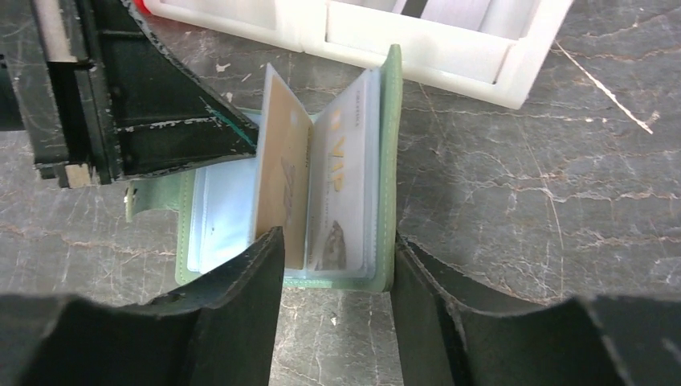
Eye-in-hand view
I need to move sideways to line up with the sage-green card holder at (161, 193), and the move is 4 inches to the left.
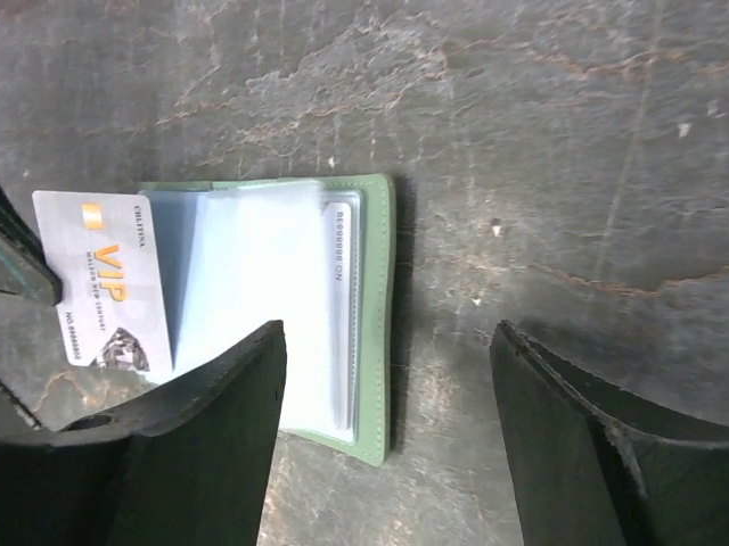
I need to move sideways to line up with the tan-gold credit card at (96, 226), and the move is 5 inches to the left.
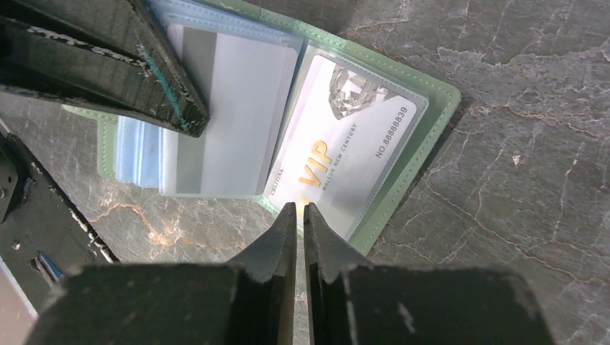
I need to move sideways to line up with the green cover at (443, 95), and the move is 3 inches to the right.
